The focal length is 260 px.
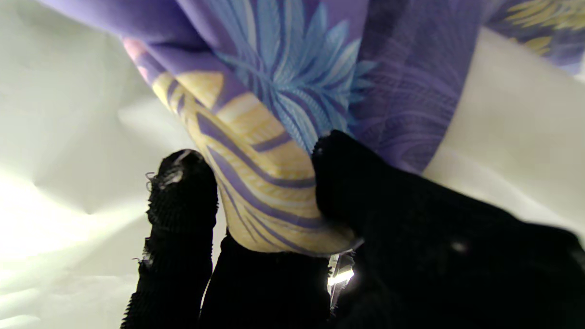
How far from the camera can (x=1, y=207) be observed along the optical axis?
40.0 cm

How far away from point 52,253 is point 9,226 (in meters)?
0.10

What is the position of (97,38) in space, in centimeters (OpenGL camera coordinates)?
(-37.1, 24.0, -48.7)

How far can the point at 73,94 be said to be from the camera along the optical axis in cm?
46.5

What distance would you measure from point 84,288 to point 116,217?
162mm

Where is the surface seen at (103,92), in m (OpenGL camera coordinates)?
(-0.387, 0.148, -0.524)

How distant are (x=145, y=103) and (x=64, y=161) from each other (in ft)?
0.72

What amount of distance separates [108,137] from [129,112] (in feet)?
0.27

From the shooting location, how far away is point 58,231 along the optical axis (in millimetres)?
489

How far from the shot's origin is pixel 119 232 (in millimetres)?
601

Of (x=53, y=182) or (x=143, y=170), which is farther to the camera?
(x=143, y=170)

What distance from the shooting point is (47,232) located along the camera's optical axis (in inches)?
18.60

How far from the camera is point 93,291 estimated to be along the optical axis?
55.5 centimetres

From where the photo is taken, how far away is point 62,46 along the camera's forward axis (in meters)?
0.44

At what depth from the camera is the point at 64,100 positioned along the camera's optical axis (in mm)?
453

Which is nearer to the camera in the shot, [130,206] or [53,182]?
[53,182]

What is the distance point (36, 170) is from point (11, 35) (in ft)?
0.70

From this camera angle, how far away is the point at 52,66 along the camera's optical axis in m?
0.43

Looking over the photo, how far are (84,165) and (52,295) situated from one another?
27.7cm

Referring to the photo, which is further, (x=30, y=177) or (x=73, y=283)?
(x=73, y=283)

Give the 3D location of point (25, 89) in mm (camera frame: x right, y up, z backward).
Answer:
(-429, 120, -401)
